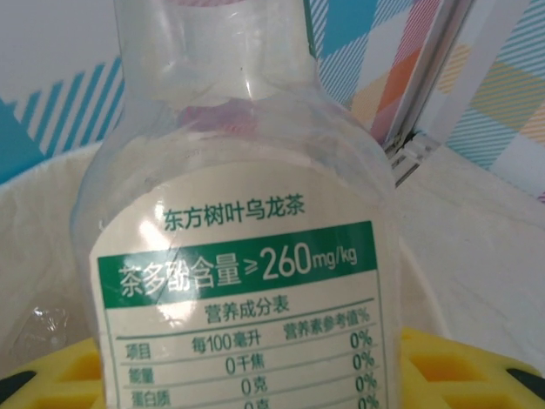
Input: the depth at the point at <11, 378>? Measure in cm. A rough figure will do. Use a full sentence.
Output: The distance between the lens and the point at <11, 378> is 6cm.
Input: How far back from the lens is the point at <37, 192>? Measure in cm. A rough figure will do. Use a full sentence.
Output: The depth of the point at <37, 192> is 20cm.
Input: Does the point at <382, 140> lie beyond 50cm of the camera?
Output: yes
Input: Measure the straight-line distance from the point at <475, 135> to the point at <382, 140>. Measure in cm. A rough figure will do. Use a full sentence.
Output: Between the point at <475, 135> and the point at <382, 140>, the distance is 16cm.
